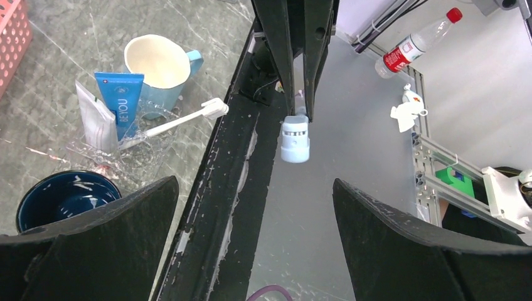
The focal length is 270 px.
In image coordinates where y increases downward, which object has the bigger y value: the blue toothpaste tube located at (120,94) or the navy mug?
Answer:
The navy mug.
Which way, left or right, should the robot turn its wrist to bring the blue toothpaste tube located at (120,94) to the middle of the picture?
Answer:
Left.
